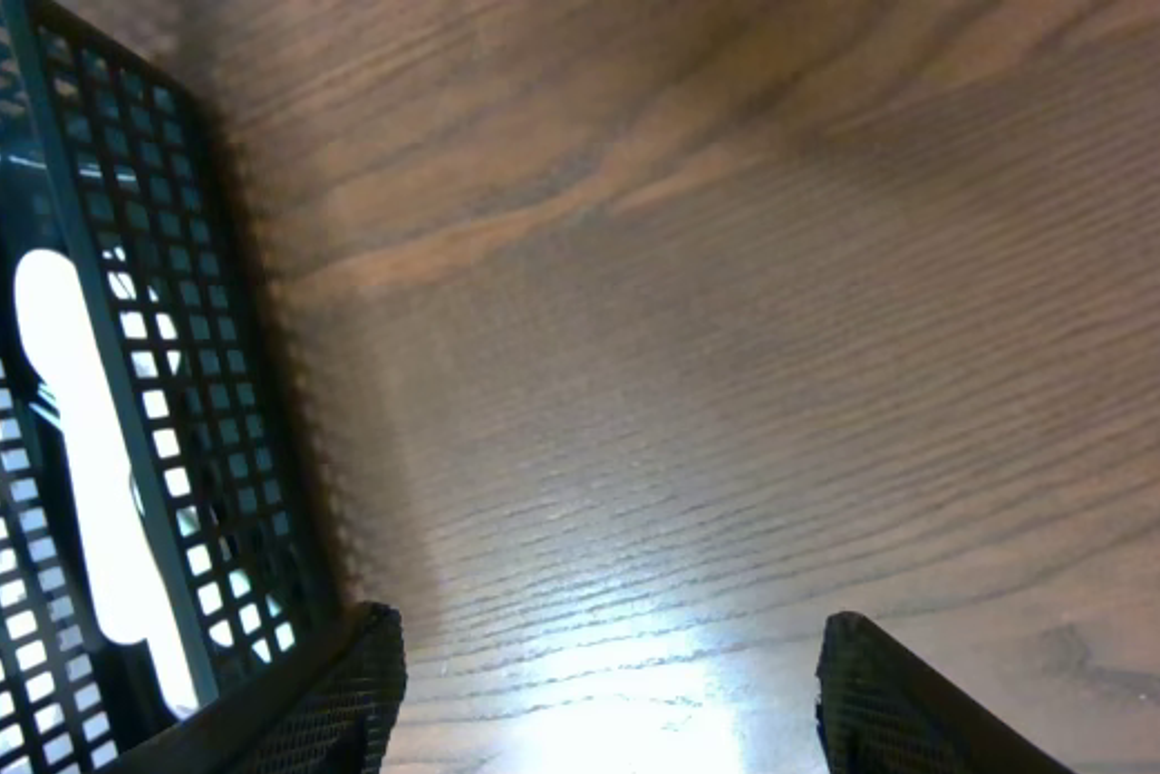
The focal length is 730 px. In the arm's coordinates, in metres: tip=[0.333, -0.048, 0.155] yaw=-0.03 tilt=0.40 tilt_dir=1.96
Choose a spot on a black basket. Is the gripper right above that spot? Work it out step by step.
Black basket: at (56, 157)
Going straight down, the gripper lands at: (688, 469)
Gap right in the image ≈ -0.170 m
Gap up in the image ≈ 0.093 m
Image right, in the arm's axes = (cos(yaw), sin(yaw)) = (cos(-0.03), sin(-0.03)) = (1.000, -0.030)
Image up, in the arm's axes = (-sin(yaw), cos(yaw)) = (0.030, 1.000)
Move = gap right × image right + gap up × image up = -0.170 × (1.000, -0.030) + 0.093 × (0.030, 1.000) = (-0.167, 0.098) m
Target = tip + move = (0.333, -0.048) + (-0.167, 0.098) = (0.166, 0.050) m
Distance to move = √((-0.167)² + 0.098²) = 0.194 m
Lined up (within 0.02 m)? 0.194 ≥ 0.02, so no
